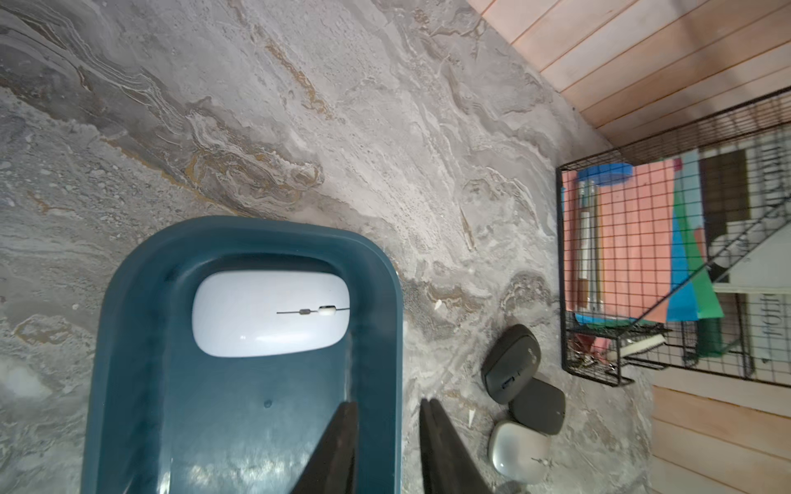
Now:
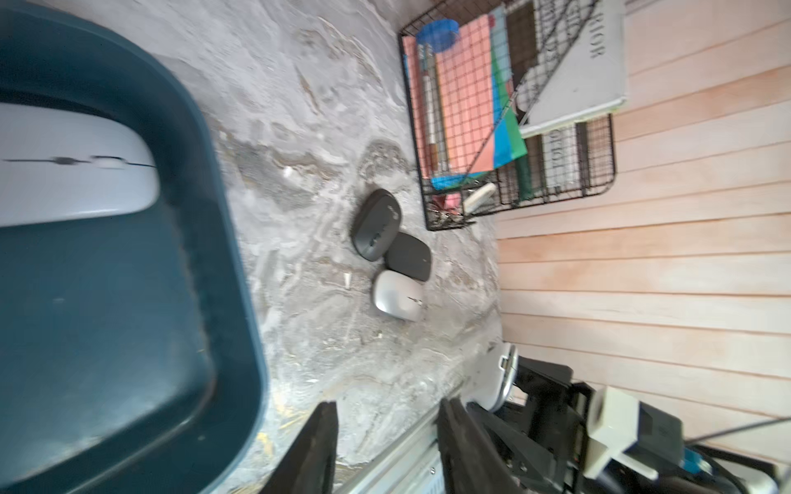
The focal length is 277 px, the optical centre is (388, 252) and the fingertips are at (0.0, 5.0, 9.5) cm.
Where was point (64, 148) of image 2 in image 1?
[307, 302]
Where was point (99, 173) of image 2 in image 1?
[319, 319]
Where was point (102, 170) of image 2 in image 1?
[321, 317]
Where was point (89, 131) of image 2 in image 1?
[322, 288]
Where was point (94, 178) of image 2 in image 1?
[315, 323]
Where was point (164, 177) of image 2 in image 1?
[353, 313]
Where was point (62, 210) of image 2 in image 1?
[291, 346]
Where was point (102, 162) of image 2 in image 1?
[323, 311]
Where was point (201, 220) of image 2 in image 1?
[374, 356]
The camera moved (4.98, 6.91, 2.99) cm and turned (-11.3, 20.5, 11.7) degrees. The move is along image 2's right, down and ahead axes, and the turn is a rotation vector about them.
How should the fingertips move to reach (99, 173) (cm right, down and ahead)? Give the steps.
Same point in image 1: (319, 319)
Lens distortion: small, but non-square pixels can throw off triangulation
Depth by eye ≈ 16.3 cm
Right of the camera ≈ -17.0 cm
Down from the camera ≈ -4.4 cm
From the fingertips = (right, down, depth) - fingertips = (-17.0, -4.4, 16.3) - (0.0, 5.0, 9.5) = (-17.0, -9.4, 6.8) cm
Between the fingers? no
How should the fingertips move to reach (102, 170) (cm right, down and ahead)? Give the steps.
Same point in image 1: (321, 317)
Lens distortion: small, but non-square pixels can throw off triangulation
Depth by eye ≈ 16.4 cm
Right of the camera ≈ -16.9 cm
Down from the camera ≈ -4.6 cm
From the fingertips = (right, down, depth) - fingertips = (-16.9, -4.6, 16.4) - (0.0, 5.0, 9.5) = (-16.9, -9.6, 6.9) cm
Between the fingers? no
